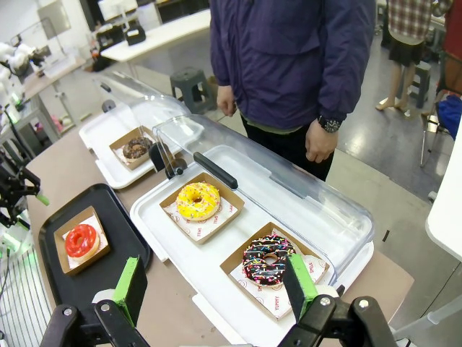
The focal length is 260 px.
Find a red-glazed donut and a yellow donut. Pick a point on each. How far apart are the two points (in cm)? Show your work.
Red-glazed donut: at (81, 240), depth ≈ 52.4 cm
Yellow donut: at (198, 200), depth ≈ 56.4 cm
Offset in the image plane ≈ 29.1 cm
Depth offset = 56.4 − 52.4 = 4.0 cm
Total distance = √(offset in the image plane² + depth offset²) = √(29.1² + 4.0²) = 29.4 cm
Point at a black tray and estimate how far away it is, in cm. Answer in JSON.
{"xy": [76, 289], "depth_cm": 46.9}
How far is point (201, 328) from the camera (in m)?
0.40
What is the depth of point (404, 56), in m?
1.60
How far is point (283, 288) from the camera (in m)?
0.42
